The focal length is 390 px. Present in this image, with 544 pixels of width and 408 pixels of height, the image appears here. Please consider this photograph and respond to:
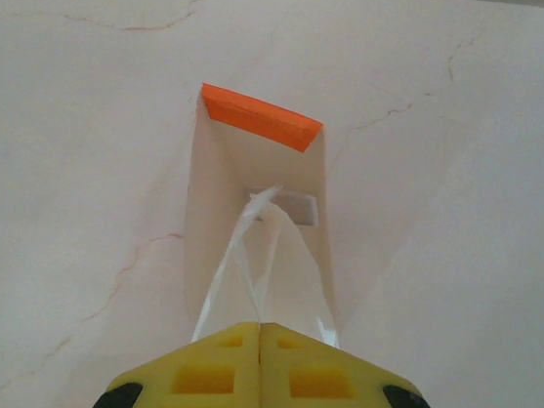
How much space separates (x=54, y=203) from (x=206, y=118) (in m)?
0.164

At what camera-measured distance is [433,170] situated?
0.297m

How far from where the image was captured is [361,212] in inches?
11.11

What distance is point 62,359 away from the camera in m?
0.236

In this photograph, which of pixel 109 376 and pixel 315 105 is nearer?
pixel 109 376

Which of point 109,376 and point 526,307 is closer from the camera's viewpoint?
point 109,376

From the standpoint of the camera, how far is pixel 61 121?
0.275 meters

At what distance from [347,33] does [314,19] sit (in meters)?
0.030

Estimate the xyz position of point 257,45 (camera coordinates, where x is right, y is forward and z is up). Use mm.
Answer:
(-12, 309, 128)

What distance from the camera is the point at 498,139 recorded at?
12.21 inches

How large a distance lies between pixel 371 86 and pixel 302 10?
0.289 feet

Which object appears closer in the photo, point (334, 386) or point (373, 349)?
point (334, 386)

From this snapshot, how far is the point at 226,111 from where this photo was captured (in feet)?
0.507

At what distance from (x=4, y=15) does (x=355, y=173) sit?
11.85 inches

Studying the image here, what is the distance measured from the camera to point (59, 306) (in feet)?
0.800

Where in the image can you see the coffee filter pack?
[260,200]

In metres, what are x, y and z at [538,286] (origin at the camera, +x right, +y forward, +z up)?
(0.192, 0.282, -0.059)

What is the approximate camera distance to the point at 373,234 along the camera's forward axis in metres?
0.279
